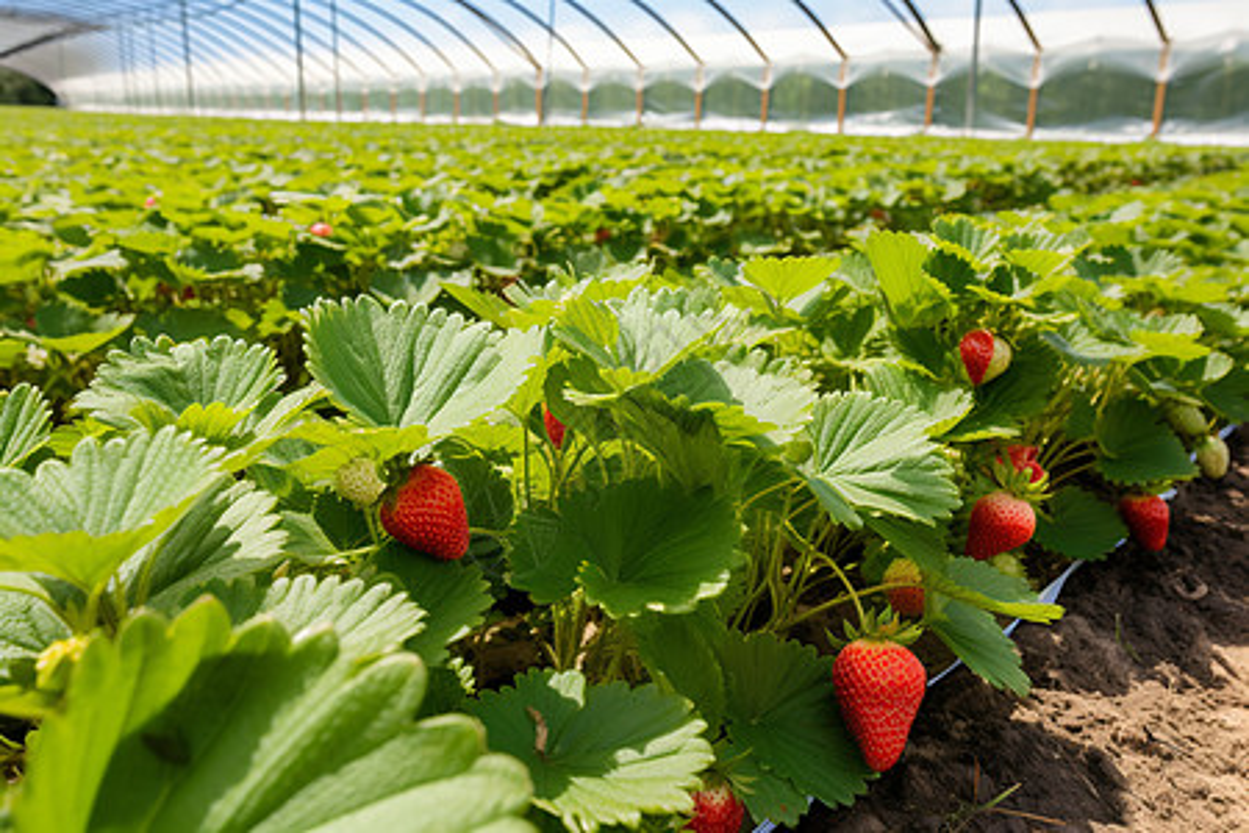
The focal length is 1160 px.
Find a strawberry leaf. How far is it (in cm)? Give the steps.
Location: (414, 365)
Edge pixels: (306, 348), (523, 379)
Apparent size = sqrt((523 - 306)^2 + (379 - 348)^2) = 219 px
Real size: about 7.0 cm
Distance from the camera = focal length * real size / apparent size = 1160 * 7.0 / 219 = 37.1 cm
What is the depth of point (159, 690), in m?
0.237
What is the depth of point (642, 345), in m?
0.377
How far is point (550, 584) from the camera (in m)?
0.359
